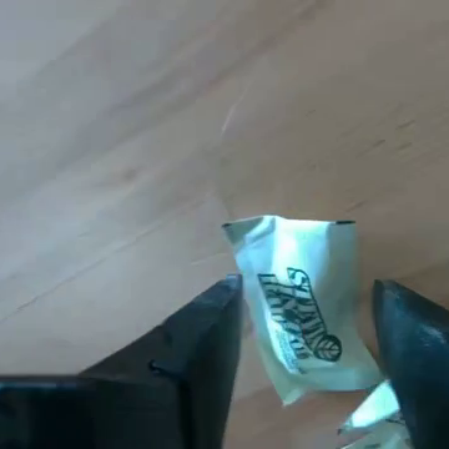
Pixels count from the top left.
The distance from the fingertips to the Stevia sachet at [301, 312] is 1.1 centimeters.
